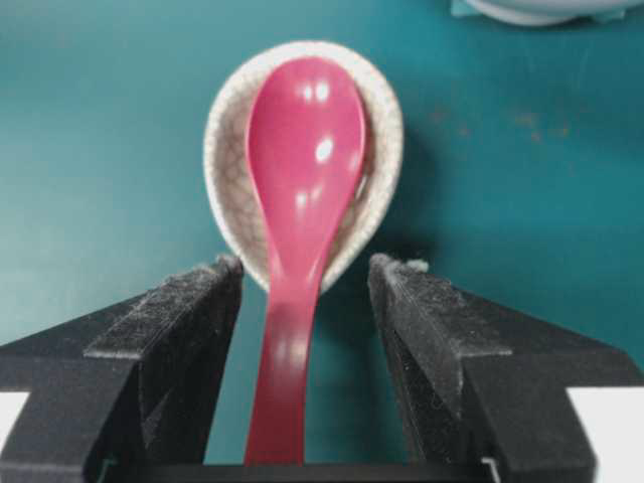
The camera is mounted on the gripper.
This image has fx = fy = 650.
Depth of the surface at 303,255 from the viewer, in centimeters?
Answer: 18.2
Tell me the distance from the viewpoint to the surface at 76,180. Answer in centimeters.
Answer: 23.4
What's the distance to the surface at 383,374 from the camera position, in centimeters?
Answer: 19.5
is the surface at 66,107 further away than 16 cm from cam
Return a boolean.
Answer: True
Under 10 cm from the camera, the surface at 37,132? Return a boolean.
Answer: False
